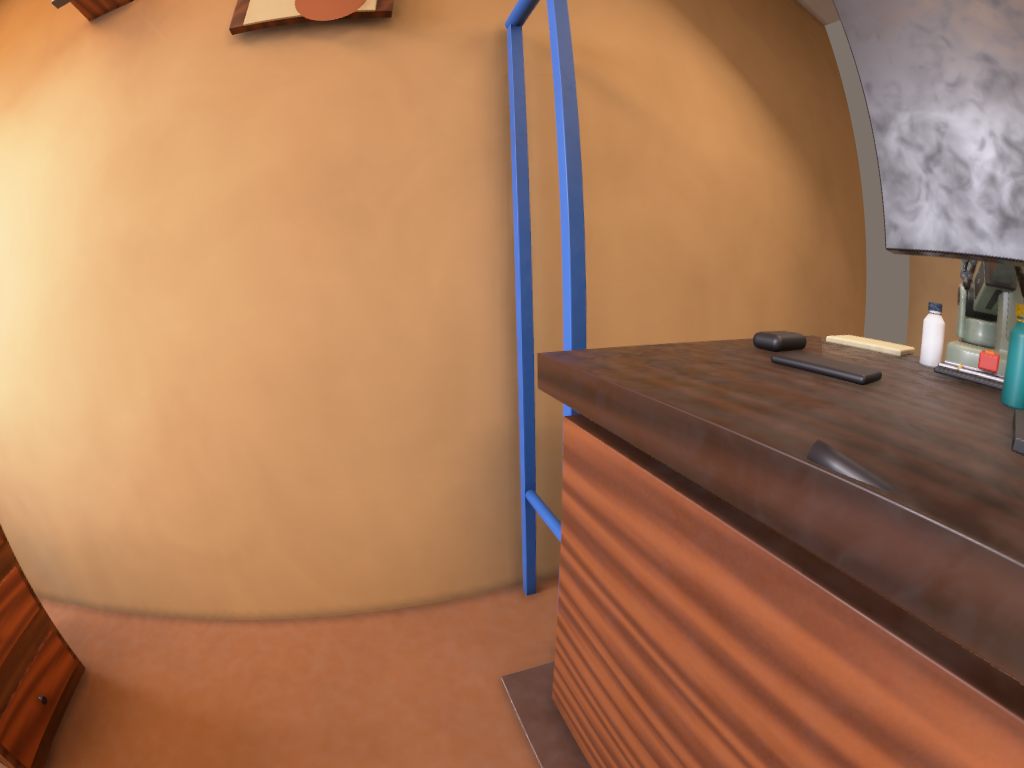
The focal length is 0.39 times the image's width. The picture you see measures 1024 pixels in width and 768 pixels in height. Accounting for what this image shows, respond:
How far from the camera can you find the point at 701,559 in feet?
0.908

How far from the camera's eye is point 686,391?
315 mm

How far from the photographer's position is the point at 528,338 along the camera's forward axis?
0.869m

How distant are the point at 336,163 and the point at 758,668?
40.15 inches

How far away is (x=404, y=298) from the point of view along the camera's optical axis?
817 millimetres

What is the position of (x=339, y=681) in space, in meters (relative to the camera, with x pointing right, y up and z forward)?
(-0.414, -0.714, 0.696)

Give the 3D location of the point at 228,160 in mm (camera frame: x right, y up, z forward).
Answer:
(-622, 491, 612)

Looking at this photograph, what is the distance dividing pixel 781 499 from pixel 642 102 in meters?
1.134

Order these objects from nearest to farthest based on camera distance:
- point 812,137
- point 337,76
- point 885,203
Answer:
point 885,203, point 337,76, point 812,137

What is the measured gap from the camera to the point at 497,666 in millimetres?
784

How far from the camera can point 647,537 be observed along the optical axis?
1.151 feet

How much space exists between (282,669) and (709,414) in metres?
1.093

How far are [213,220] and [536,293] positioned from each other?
77.0 centimetres

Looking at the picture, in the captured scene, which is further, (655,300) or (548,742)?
(655,300)

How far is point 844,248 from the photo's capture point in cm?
133.8

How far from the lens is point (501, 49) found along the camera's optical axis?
2.422ft

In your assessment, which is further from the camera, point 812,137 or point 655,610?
point 812,137

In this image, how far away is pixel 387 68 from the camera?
67.4 centimetres

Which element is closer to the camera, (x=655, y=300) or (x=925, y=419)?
(x=925, y=419)

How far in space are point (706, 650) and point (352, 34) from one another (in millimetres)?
1244

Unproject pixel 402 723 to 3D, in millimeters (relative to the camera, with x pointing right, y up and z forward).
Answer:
(-235, -730, 606)

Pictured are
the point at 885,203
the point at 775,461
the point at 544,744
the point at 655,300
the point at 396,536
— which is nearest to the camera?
the point at 775,461

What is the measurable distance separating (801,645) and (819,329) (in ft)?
5.548
